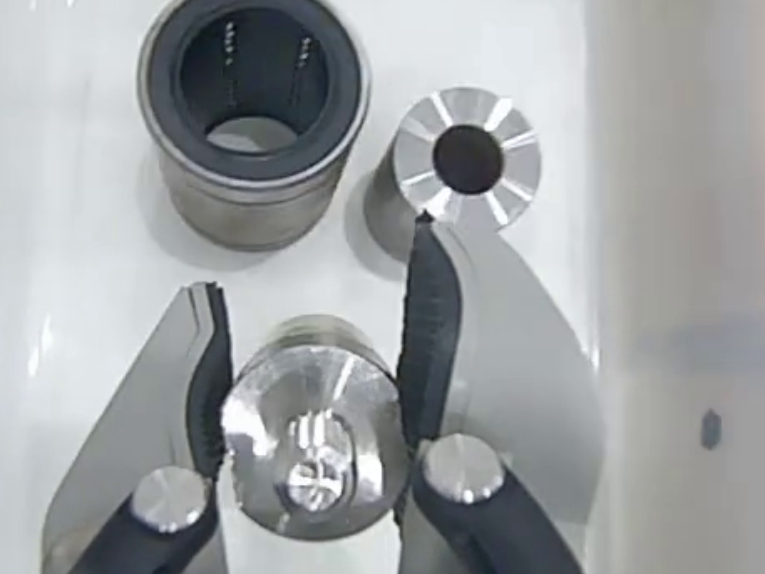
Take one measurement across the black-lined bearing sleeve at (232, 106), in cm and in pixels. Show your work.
True span ≈ 5.0 cm
Endpoints: (137, 74), (351, 146)
Span in the image = sqrt((351 - 137)^2 + (146 - 74)^2) = 226 px
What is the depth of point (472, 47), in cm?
26.0
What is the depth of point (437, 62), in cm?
25.8
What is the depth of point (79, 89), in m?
0.245
